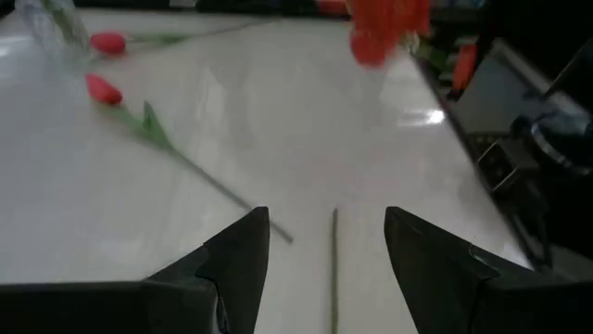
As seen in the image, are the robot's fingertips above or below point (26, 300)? In the image, the robot's fingertips are above point (26, 300).
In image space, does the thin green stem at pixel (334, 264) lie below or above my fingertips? The thin green stem at pixel (334, 264) appears below the fingertips in the photo.
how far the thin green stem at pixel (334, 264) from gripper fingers Looks like 176 mm.
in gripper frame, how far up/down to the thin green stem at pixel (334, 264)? Move the gripper 118 mm down.
